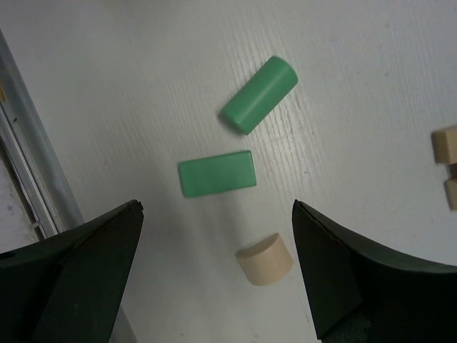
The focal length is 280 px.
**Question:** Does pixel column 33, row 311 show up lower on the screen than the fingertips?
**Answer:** yes

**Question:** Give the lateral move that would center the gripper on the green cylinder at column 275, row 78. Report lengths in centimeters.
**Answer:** 4.1 to the right

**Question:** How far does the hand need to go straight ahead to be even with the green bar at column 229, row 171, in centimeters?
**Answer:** 6.7

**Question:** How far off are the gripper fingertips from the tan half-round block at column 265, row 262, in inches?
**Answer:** 4.2

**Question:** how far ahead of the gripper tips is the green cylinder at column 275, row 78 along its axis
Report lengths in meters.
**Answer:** 0.108

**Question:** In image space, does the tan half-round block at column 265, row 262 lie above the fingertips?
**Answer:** no

